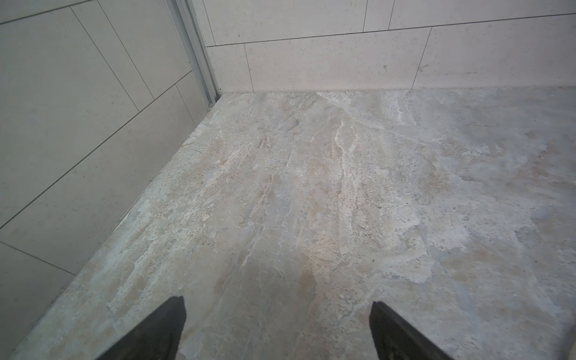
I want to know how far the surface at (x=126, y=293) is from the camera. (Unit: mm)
About 183 mm.
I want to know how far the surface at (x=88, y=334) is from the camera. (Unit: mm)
About 165 mm.
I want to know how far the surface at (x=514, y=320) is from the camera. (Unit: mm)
About 134 mm.
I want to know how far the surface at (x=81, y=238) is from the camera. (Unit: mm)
About 259 mm.
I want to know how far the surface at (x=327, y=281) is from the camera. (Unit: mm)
About 165 mm.
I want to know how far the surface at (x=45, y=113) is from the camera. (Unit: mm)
About 221 mm.
